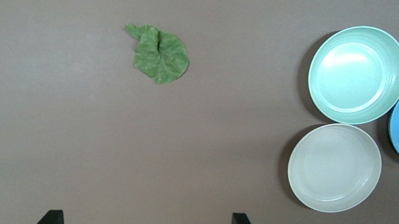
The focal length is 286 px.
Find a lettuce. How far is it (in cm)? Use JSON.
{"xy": [163, 59], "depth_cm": 59.6}
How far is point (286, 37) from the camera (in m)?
0.589
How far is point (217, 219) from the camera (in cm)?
64.9
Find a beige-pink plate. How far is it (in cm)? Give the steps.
Position in the image: (334, 168)
Edge pixels: (300, 201), (368, 134)
Size in pixels = sqrt((368 - 300)^2 + (201 - 134)^2) = 95 px
Actual size: about 19.8 cm
Depth = focal length * actual size / size in pixels = 286 * 19.8 / 95 = 59.6 cm
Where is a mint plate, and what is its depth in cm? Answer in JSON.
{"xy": [355, 73], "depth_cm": 59.0}
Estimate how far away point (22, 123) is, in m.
0.624
